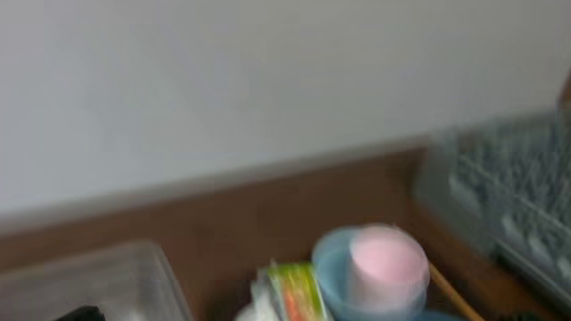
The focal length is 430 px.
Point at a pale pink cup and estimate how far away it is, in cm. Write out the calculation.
Position in the image: (389, 265)
Endpoints: (389, 227), (389, 309)
Size in pixels = 309 - 227 = 82 px
Physical size ≈ 8.5 cm
Distance from the camera = focal length × physical size / size in pixels = 430 × 8.5 / 82 = 44.6 cm
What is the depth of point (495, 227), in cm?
55.1
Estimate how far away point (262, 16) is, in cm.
56.8
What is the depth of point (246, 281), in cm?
49.3
